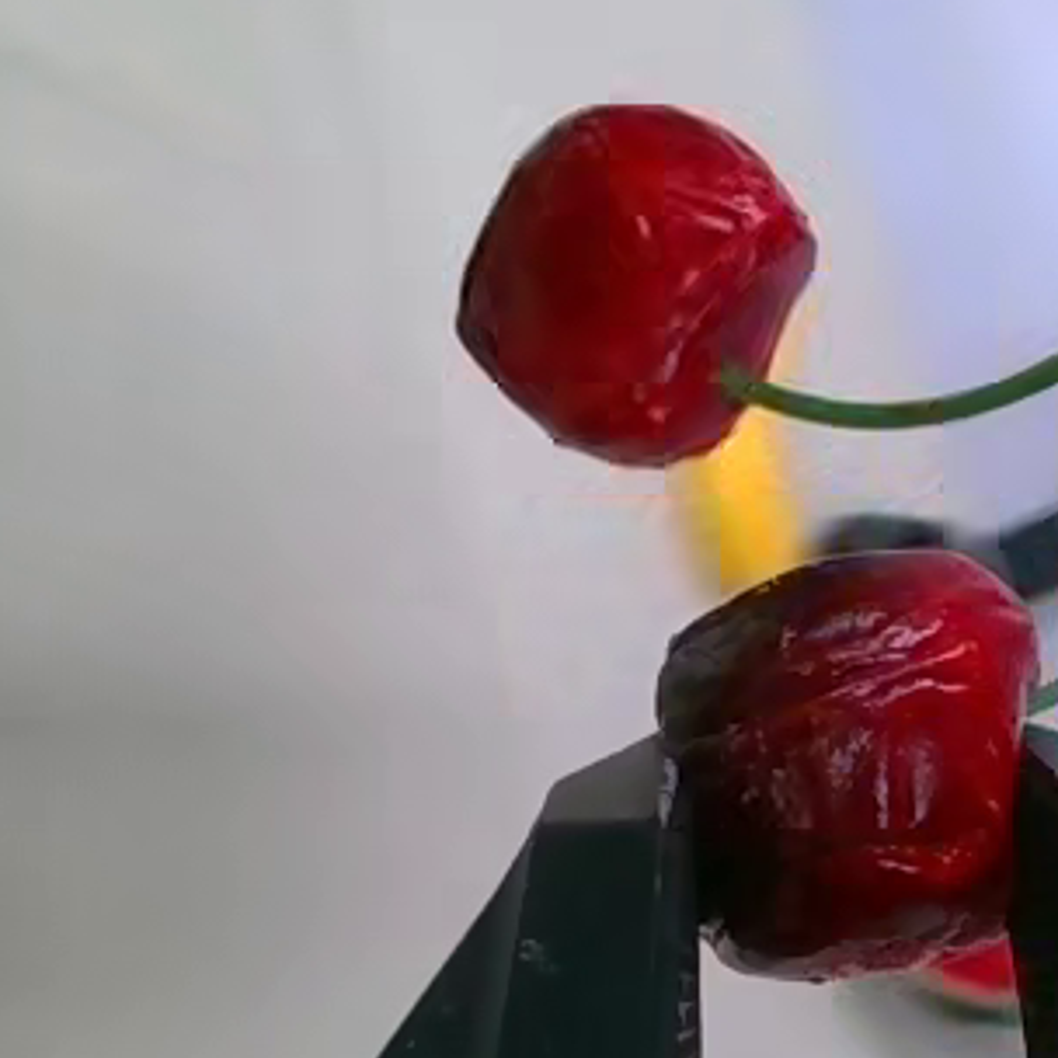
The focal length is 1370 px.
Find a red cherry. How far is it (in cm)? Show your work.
Position in the image: (638, 262)
Opposite edges: (557, 441), (708, 124)
Span in the image = √((708 - 557)² + (441 - 124)²) = 351 px
True span ≈ 2.7 cm
Distance = focal length · true span / span in the image = 1370 · 2.7 / 351 = 10.5 cm
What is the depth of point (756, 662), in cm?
9.4
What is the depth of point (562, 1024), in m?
0.066
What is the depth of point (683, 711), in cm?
9.7
